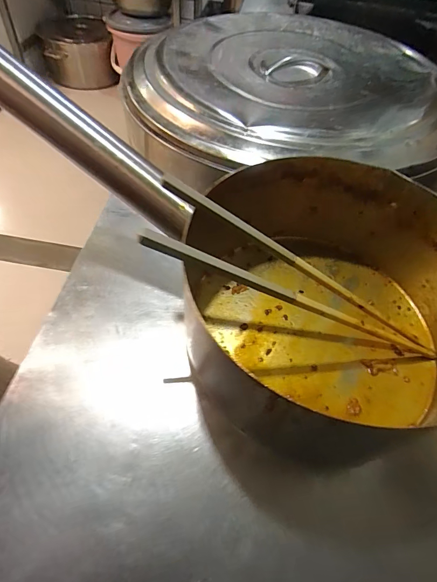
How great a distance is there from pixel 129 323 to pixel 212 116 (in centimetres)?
30.5

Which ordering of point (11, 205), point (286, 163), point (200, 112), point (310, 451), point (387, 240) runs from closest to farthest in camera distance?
point (310, 451)
point (286, 163)
point (387, 240)
point (200, 112)
point (11, 205)

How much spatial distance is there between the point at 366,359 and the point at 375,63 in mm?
559

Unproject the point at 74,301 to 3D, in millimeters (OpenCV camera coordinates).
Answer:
(-113, 8, 283)

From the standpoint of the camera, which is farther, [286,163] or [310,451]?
[286,163]

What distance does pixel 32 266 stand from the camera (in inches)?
54.12

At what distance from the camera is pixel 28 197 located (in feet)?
7.637

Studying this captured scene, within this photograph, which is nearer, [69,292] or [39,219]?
[69,292]

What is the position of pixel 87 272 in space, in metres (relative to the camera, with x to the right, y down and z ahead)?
(-0.111, -0.016, 0.303)

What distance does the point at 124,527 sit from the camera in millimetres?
206

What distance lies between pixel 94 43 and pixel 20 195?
1.039 meters

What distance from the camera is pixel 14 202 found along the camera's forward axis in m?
2.341

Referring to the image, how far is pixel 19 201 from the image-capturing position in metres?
2.342

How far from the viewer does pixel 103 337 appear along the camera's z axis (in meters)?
0.270

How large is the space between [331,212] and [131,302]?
0.188 m

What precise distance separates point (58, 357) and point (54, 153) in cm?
231.1

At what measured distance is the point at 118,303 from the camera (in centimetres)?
28.6

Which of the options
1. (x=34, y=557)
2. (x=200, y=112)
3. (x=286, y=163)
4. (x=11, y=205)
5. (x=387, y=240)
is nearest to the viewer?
(x=34, y=557)

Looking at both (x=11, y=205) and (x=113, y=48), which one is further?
(x=11, y=205)

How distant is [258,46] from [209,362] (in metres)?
0.567

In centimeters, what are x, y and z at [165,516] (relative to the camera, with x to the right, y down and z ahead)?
(-3.1, 13.1, 21.1)

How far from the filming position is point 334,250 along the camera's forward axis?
1.107ft

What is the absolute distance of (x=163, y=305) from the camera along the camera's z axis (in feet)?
0.940
